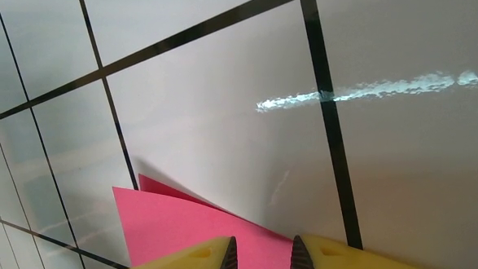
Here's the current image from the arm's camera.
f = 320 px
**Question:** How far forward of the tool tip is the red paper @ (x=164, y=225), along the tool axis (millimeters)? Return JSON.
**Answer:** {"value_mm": 35}

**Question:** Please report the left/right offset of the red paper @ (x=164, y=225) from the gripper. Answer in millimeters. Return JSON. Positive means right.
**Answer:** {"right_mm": -42}

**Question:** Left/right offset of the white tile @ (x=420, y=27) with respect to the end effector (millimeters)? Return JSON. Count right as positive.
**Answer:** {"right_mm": 28}

